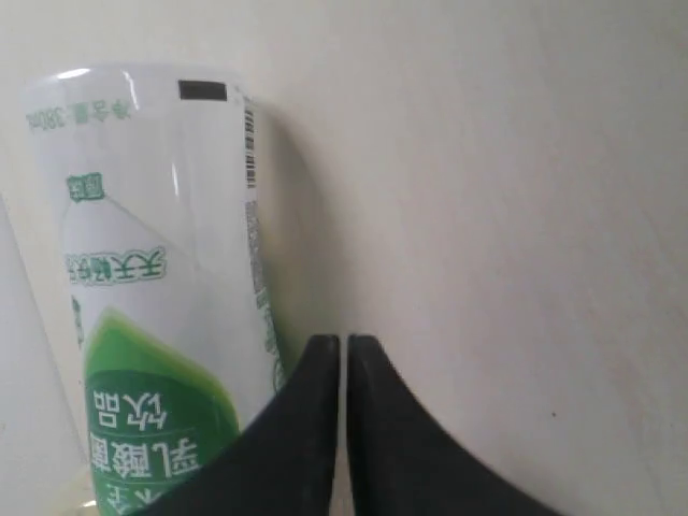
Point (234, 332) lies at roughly 13.1 cm from the camera.
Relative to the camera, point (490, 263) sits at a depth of 12.9 cm.
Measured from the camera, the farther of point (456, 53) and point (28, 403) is point (28, 403).
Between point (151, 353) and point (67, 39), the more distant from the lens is point (67, 39).
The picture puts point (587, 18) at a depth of 10.6 cm.
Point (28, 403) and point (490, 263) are 31.0 cm apart.
